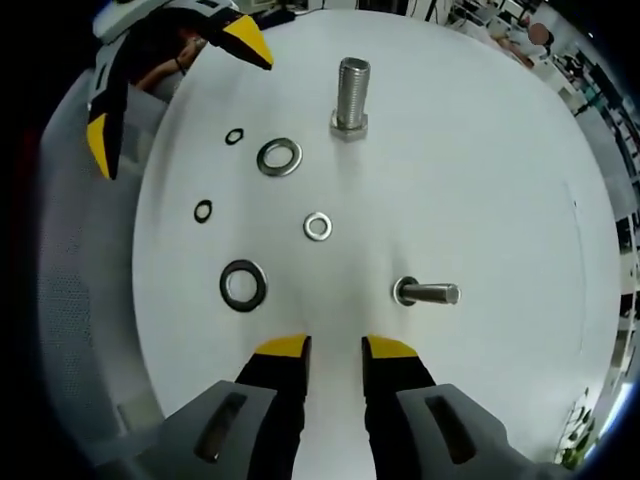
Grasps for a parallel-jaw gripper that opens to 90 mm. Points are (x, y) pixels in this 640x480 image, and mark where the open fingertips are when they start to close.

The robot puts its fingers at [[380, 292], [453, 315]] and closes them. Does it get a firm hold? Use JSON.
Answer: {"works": true}

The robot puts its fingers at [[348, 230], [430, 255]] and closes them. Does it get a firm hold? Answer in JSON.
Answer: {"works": false, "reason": "slips"}

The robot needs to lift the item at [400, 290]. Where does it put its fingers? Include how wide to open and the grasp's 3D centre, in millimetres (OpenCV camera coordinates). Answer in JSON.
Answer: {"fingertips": [[406, 244], [435, 338]], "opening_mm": 56, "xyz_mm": [50, 26, 102]}

